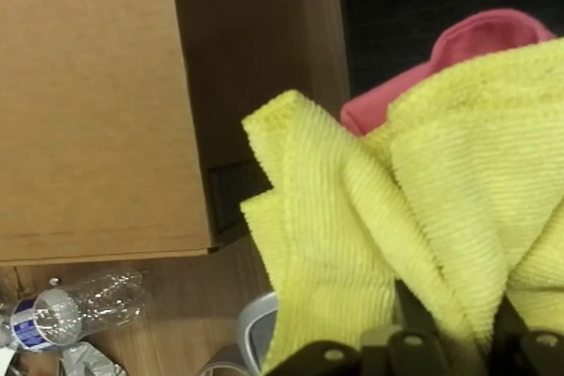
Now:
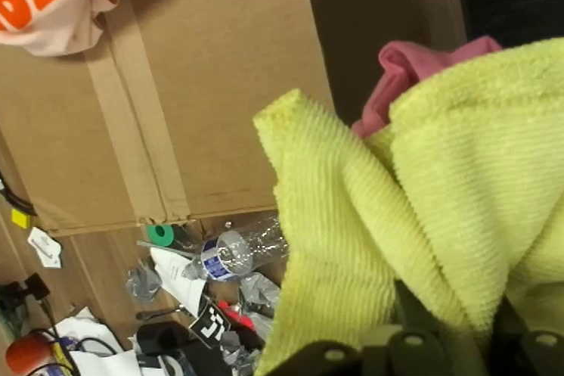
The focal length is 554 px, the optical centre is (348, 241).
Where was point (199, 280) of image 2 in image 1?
[7, 349]
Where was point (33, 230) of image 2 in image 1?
out of view
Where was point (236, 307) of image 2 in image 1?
out of view
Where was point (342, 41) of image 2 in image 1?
[213, 61]
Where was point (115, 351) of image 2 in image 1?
out of view
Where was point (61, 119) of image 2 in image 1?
out of view
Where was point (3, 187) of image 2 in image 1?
out of view
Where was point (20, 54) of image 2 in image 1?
out of view
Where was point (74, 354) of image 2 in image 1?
out of view
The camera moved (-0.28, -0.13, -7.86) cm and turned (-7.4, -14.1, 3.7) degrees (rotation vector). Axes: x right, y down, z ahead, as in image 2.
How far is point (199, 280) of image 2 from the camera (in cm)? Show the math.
In image 1: (7, 349)
Lens distortion: small
Without the rotation = (7, 349) rotated by (7.4, 14.1, -3.7) degrees = (182, 283)
Disparity in x = 182 - 199 = -17 px
Pixels from centre = 182 - 348 = -166 px
Depth = (focal length × move right - pixels from centre × move ahead) / disparity = (554 × (-0.28) - (-166) × (-7.86)) / (-17) = (-155.12 - 1304.76) / (-17) = -1459.88 / (-17) = 85.9 cm
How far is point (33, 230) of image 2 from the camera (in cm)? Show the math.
In image 1: out of view, so can't triangulate
Estimated depth ≈ 100.3 cm
